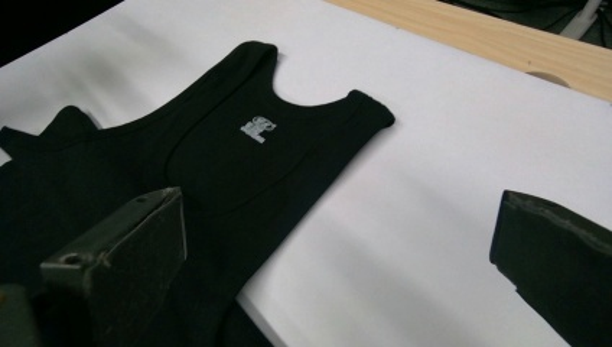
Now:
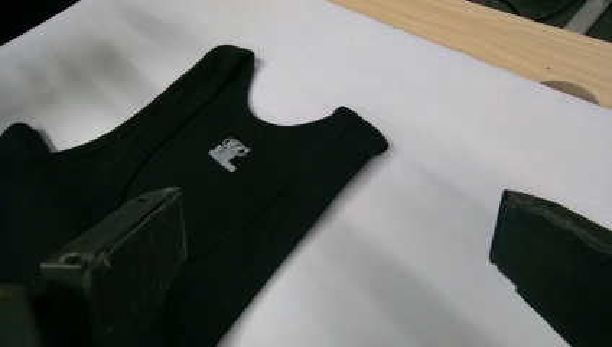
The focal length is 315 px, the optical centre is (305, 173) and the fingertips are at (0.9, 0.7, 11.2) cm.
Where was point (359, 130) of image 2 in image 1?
[370, 109]
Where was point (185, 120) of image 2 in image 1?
[218, 102]
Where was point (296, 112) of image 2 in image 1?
[315, 94]
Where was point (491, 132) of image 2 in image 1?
[481, 109]
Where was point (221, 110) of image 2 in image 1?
[250, 94]
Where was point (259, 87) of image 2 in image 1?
[282, 75]
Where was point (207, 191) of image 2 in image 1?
[240, 158]
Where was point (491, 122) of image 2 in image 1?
[481, 101]
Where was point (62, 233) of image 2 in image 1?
[116, 193]
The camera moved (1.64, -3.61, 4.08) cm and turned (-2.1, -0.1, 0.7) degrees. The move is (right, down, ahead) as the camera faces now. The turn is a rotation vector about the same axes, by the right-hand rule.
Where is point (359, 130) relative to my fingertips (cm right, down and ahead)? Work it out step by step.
In image 1: (370, 109)
Lens distortion: small
Without the rotation = (370, 109) rotated by (2.1, 0.1, -0.7) degrees = (370, 96)
Disparity in y = 96 - 130 = -34 px
Pixels from centre = 96 - 173 = -77 px
Depth = (focal length × move down - pixels from centre × move ahead) / disparity = (315 × (-3.61) - (-77) × 4.08) / (-34) = (-1137.15 - (-314.16)) / (-34) = -822.99 / (-34) = 24.2 cm
Right of the camera = (x - centre x) × depth / focal length = (359 - 305) × 24.2 / 315 = 4.1 cm
Down from the camera = (y - centre y) × depth / focal length = (130 - 173) × 24.2 / 315 = -3.3 cm
From the fingertips = (right, down, depth) - fingertips = (4.1, -3.3, 24.2) - (0.9, 0.7, 11.2) = (3.2, -4.0, 13.0) cm
Is that point where the fingertips would close? no
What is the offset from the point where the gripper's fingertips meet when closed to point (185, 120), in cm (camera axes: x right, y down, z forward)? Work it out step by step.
In image 1: (218, 102)
Lens distortion: small
Without the rotation = (218, 102) rotated by (2.1, 0.1, -0.7) degrees = (217, 91)
Disparity in x = 217 - 185 = 32 px
Pixels from centre = 217 - 305 = -88 px
Depth = (focal length × move right - pixels from centre × move ahead) / disparity = (315 × 1.64 - (-88) × 4.08) / 32 = (516.6 - (-359.04)) / 32 = 875.64 / 32 = 27.4 cm
Right of the camera = (x - centre x) × depth / focal length = (185 - 305) × 27.4 / 315 = -10.4 cm
Down from the camera = (y - centre y) × depth / focal length = (120 - 173) × 27.4 / 315 = -4.6 cm
From the fingertips = (right, down, depth) - fingertips = (-10.4, -4.6, 27.4) - (0.9, 0.7, 11.2) = (-11.3, -5.3, 16.2) cm
Is that point where the fingertips would close? no
